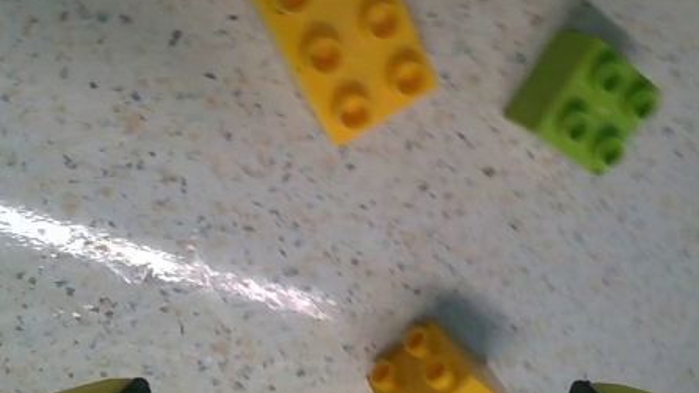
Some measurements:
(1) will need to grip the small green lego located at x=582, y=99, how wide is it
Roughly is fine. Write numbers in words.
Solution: Three centimetres.
